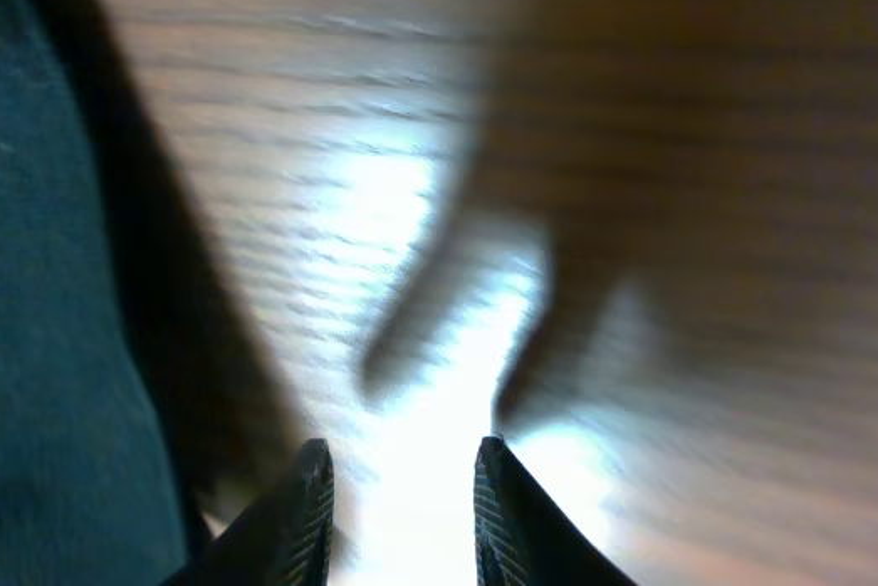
The straight-line distance between the gripper tips and the dark cloth @ (24, 479) is 0.11 metres.
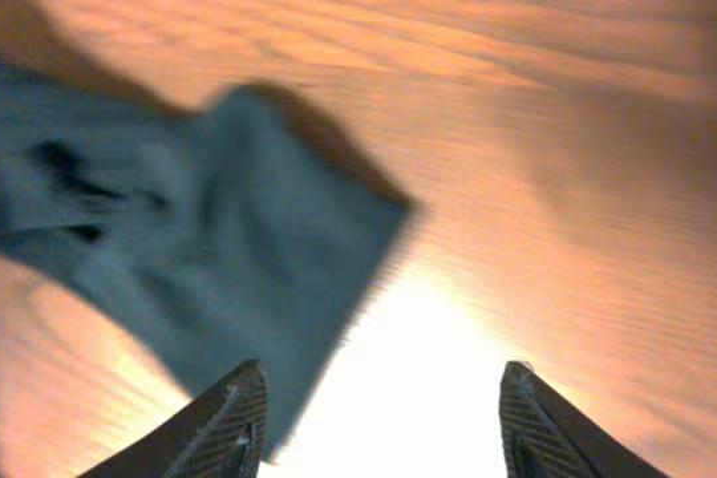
The straight-line distance between the gripper tips and the dark cloth @ (218, 238) is 0.24 metres.
